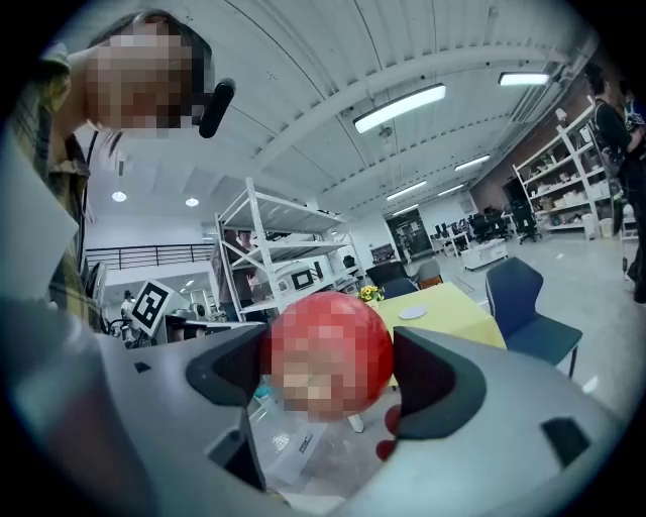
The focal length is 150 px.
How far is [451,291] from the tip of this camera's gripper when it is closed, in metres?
1.023

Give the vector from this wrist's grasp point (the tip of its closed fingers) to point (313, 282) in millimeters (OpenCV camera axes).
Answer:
(-128, 225, 1380)

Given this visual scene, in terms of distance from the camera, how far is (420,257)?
526.7 cm

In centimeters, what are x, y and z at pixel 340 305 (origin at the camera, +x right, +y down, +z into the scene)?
(0.7, 2.8, 8.0)

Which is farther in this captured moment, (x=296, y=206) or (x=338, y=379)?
(x=296, y=206)

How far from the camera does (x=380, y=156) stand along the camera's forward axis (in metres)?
2.730

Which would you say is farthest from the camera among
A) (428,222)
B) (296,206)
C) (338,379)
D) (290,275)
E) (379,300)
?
(428,222)

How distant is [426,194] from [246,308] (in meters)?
6.224

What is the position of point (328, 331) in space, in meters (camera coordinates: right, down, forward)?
(0.001, 0.038, 0.069)

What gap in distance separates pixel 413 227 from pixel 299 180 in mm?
4483

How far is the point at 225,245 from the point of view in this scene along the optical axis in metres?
1.308

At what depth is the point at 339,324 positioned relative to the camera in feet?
0.233

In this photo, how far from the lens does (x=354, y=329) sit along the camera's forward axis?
70 millimetres

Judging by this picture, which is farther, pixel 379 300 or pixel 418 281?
pixel 418 281

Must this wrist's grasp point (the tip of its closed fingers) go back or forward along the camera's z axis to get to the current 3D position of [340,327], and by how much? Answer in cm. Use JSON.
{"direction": "back", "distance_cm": 3.6}

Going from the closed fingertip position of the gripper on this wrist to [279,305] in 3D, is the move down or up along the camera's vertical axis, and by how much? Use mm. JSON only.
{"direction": "down", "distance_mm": 288}

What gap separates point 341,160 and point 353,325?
311.2cm

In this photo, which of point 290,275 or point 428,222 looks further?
point 428,222

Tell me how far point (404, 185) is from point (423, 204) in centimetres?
117.1

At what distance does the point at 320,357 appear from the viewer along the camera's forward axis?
0.063 metres

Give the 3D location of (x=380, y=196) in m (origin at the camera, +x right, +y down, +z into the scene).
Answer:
(1.840, -2.008, 4.935)

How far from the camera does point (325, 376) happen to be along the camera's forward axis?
6.1 centimetres

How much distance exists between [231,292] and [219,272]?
0.902ft

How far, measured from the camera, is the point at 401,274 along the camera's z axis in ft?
5.440

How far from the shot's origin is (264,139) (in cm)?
164.5

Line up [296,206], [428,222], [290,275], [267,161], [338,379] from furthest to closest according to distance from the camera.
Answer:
[428,222]
[267,161]
[296,206]
[290,275]
[338,379]

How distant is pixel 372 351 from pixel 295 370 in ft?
0.130
